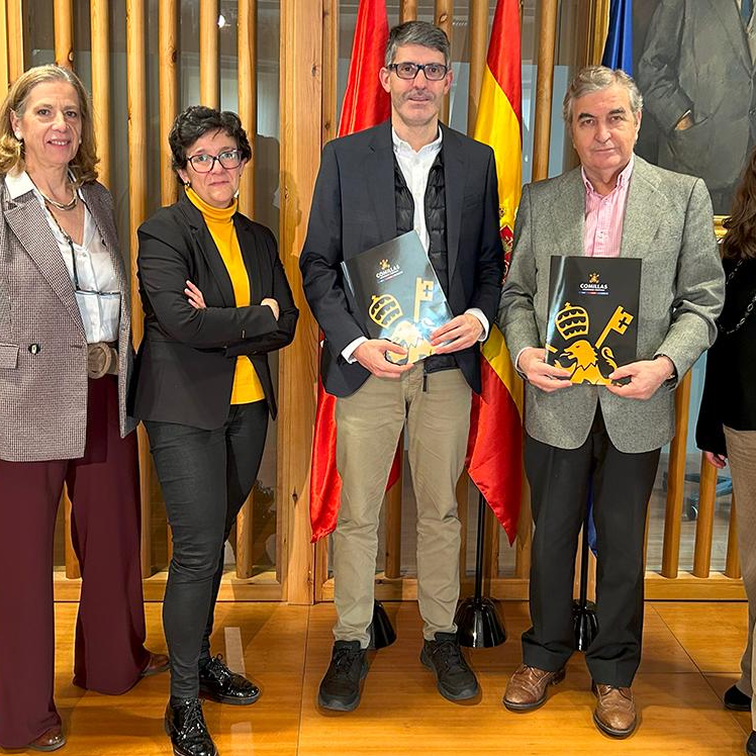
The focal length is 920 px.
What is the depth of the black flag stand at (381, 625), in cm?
322.9
